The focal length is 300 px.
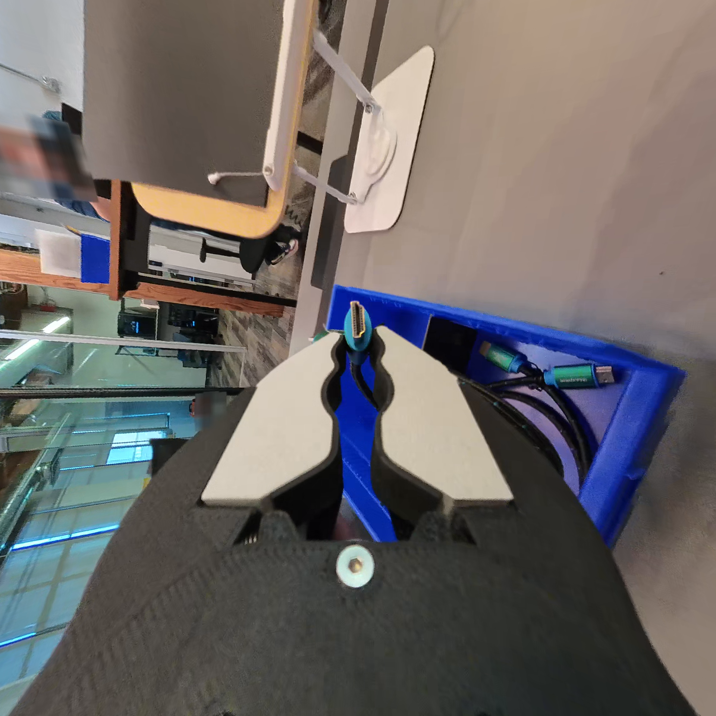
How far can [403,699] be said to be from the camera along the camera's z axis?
3.7 centimetres

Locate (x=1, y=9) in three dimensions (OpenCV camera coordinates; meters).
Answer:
(-3.263, -3.188, 2.751)

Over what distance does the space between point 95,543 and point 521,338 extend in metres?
6.836

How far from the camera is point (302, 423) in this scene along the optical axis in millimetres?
80

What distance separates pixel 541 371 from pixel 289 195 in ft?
10.889

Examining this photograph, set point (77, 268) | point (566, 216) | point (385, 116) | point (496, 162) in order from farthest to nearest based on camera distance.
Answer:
point (77, 268), point (385, 116), point (496, 162), point (566, 216)

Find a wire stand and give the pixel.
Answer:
[387, 143]

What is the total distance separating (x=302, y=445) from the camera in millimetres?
74

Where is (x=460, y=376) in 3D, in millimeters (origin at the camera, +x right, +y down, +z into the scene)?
(91, 16, 266)

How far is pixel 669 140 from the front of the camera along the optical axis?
195 mm

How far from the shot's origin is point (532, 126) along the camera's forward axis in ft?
0.891

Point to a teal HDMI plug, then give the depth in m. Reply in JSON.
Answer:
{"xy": [357, 316], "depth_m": 0.119}

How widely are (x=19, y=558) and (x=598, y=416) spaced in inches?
271.64

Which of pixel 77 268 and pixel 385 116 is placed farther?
pixel 77 268

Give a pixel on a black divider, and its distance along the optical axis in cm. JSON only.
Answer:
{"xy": [449, 343], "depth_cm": 28.2}

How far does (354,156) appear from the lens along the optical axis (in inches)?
21.49

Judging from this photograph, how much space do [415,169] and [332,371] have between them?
0.405 meters

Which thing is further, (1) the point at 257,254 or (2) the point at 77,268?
(1) the point at 257,254

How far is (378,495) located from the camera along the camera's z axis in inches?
2.97

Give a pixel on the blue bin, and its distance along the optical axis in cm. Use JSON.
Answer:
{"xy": [635, 434], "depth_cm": 16.2}

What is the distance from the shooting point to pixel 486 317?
18.5 cm
